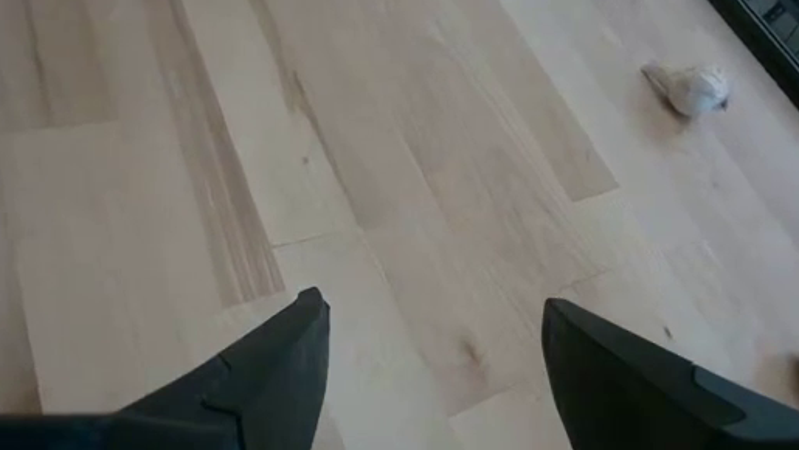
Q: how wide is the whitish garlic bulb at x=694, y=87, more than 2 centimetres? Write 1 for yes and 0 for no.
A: 1
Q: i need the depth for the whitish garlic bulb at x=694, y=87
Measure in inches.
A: Approximately 14.9 inches.
